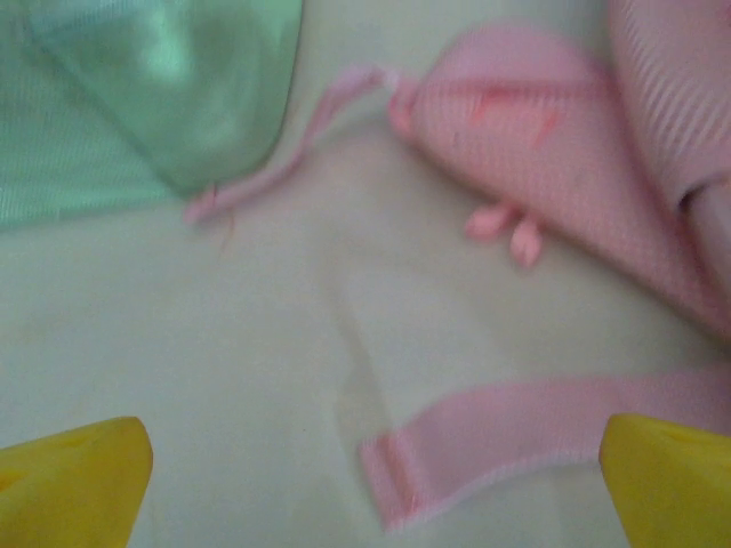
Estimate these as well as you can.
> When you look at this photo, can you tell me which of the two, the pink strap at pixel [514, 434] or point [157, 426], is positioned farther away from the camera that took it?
point [157, 426]
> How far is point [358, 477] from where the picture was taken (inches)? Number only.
5.6
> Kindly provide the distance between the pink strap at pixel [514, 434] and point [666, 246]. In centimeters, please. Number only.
7.6
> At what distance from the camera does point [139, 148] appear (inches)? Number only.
7.5
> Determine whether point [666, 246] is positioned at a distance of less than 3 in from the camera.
No.
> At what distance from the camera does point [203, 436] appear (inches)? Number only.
6.3
